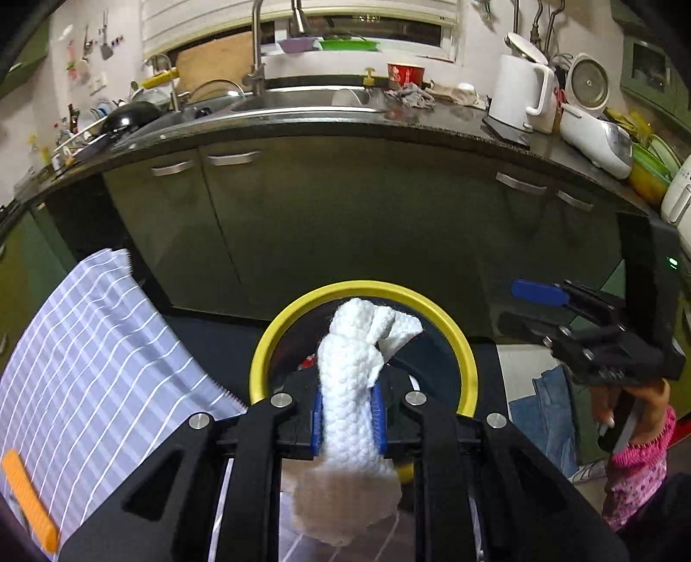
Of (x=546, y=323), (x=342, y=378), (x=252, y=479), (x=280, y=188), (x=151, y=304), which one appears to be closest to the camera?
(x=252, y=479)

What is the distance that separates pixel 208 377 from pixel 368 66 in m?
1.028

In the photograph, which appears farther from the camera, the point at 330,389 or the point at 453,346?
the point at 453,346

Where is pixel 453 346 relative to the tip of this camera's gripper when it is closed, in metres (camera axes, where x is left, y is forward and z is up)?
(-0.126, 0.147, -0.034)

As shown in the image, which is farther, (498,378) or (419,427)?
(498,378)

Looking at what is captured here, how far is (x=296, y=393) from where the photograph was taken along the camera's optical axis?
0.273ft

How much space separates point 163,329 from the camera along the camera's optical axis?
0.859 feet

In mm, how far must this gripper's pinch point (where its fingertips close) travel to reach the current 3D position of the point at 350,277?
614

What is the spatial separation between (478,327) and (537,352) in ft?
1.413

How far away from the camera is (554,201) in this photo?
0.460 m

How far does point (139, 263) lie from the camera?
792 millimetres

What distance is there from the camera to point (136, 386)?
18.0 cm

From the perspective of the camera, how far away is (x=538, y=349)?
963 mm

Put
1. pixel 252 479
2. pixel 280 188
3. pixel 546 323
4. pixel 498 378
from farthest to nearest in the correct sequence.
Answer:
pixel 498 378 > pixel 280 188 > pixel 546 323 > pixel 252 479

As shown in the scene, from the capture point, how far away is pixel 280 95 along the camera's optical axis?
0.683m

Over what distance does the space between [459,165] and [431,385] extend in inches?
16.27

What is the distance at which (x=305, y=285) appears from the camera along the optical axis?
2.587ft

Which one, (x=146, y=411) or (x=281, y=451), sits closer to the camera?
(x=281, y=451)

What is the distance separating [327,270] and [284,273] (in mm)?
128

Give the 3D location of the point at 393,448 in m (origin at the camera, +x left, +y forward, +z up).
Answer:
(-0.014, 0.063, -0.045)

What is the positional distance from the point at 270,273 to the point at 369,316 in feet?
2.244

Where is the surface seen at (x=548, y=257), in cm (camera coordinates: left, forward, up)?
(-58.7, 58.9, 8.0)

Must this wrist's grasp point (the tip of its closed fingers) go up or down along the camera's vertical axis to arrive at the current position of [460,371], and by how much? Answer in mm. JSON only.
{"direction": "down", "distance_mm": 61}

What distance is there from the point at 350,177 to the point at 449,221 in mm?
245

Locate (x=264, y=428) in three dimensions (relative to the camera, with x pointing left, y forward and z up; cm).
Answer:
(2.1, 6.2, -3.9)

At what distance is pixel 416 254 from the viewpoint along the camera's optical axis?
2.140 ft

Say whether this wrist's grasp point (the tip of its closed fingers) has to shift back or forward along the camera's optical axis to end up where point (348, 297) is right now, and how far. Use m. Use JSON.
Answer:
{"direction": "forward", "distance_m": 0.199}
